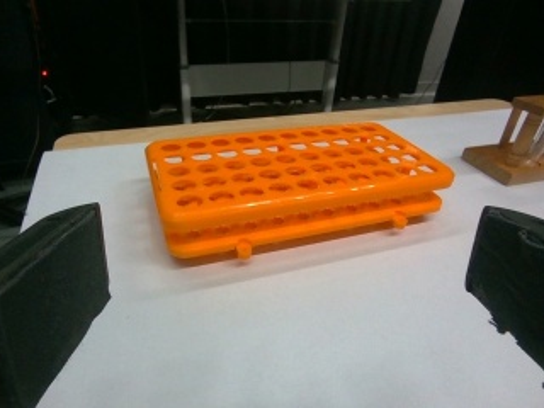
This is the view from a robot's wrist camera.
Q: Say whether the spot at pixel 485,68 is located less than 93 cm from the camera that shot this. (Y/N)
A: N.
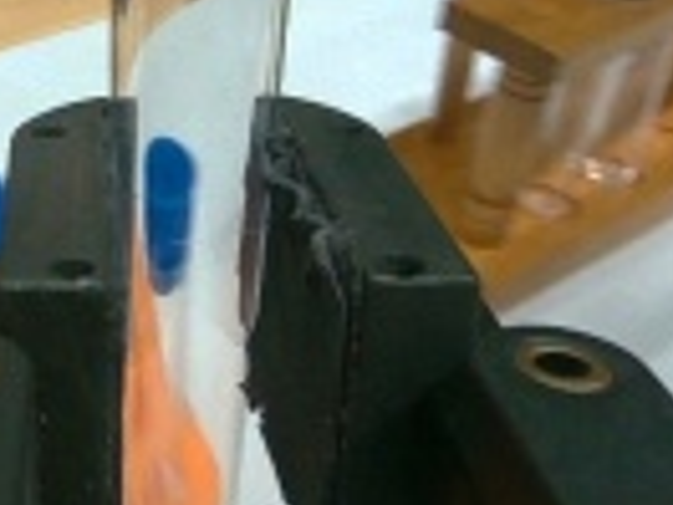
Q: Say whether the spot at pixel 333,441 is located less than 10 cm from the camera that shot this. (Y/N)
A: Y.
